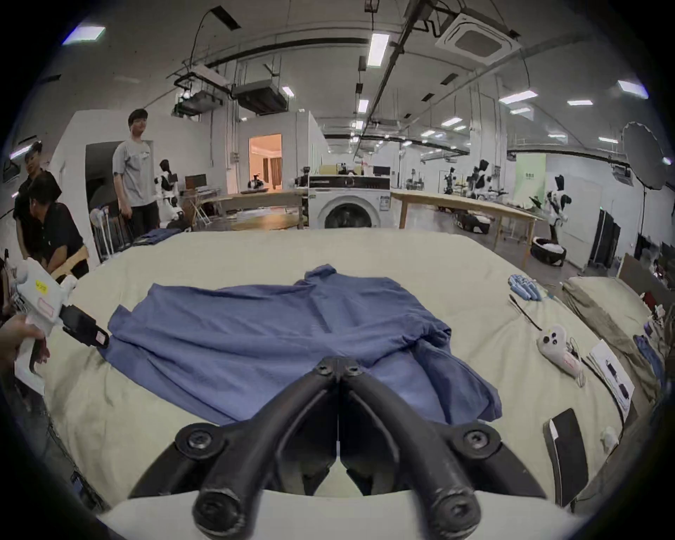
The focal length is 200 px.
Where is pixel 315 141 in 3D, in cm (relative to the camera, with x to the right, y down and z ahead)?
(-77.0, -449.0, 601.7)

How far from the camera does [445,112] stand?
5.227 m

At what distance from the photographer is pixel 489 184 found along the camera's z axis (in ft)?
9.672

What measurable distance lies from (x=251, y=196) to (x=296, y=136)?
518.6 centimetres

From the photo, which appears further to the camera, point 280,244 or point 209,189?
point 209,189

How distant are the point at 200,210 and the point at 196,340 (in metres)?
4.997

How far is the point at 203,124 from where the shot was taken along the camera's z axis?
13.508 ft

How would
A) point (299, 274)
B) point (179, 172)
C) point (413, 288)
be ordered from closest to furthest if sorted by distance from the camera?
point (413, 288) < point (299, 274) < point (179, 172)

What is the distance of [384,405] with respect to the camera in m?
0.075

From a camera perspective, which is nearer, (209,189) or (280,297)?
(280,297)

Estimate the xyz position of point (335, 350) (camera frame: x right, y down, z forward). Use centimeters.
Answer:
(-0.2, 11.6, 27.3)

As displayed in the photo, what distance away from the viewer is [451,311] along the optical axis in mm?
368

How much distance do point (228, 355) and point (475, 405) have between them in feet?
1.127

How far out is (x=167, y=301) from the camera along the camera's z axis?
345 millimetres

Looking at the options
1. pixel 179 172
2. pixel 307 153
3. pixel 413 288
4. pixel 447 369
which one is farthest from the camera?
pixel 307 153

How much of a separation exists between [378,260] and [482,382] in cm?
46.3

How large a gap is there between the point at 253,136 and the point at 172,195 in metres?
3.737

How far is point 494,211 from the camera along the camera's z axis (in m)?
1.281

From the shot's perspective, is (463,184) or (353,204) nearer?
(353,204)

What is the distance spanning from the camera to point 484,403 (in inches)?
6.63

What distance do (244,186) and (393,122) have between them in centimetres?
607.2

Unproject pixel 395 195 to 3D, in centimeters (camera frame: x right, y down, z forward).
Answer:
(42.0, -53.6, 134.6)

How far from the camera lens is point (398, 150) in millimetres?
6304
